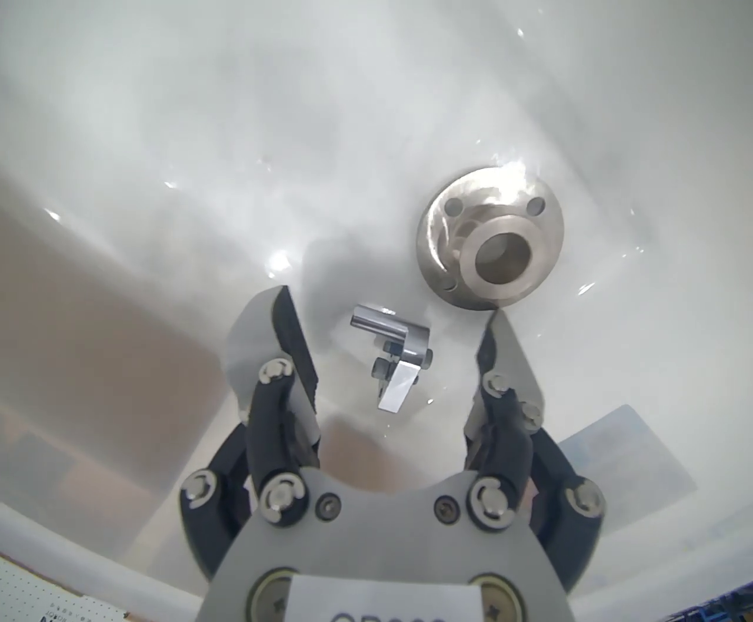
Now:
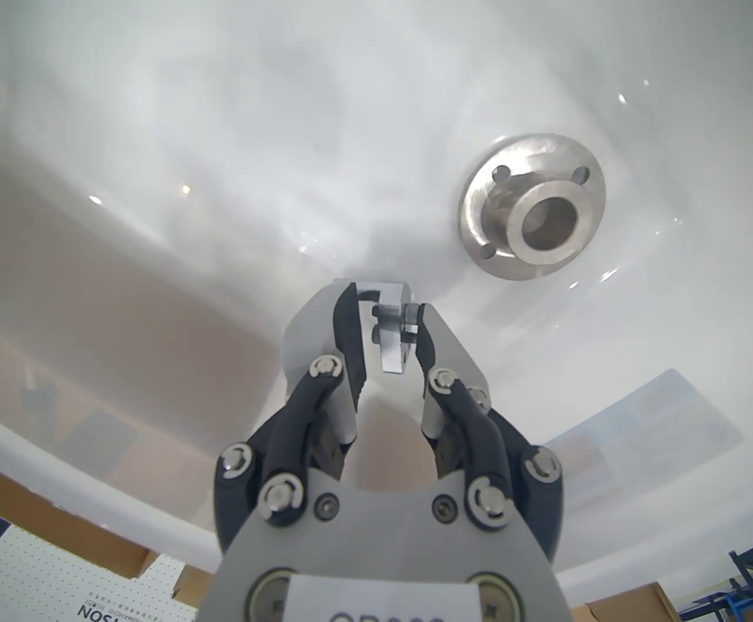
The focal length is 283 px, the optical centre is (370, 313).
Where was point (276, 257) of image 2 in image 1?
[230, 270]
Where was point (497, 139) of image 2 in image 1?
[457, 168]
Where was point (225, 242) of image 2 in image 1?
[176, 252]
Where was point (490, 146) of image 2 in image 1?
[450, 175]
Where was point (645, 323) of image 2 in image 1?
[601, 356]
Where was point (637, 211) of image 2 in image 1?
[595, 246]
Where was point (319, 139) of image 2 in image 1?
[275, 154]
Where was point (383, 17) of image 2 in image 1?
[343, 36]
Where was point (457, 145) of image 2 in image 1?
[416, 171]
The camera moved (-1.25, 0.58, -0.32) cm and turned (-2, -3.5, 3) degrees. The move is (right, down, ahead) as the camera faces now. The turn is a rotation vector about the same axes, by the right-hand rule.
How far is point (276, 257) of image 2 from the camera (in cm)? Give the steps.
In image 1: (230, 270)
Lens distortion: small
Corrected for the turn = (230, 270) rotated by (2, 3.5, -3) degrees = (248, 268)
Parallax in x = 248 - 276 = -28 px
Pixels from centre = 248 - 370 = -122 px
Depth = (focal length * move right - pixels from centre * move ahead) / parallax = (283 * (-1.25) - (-122) * (-0.32)) / (-28) = (-353.75 - 39.04) / (-28) = -392.79 / (-28) = 14.0 cm
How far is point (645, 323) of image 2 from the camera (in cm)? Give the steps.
In image 1: (601, 356)
Lens distortion: too large to triangulate
Depth by eye ≈ 13.8 cm
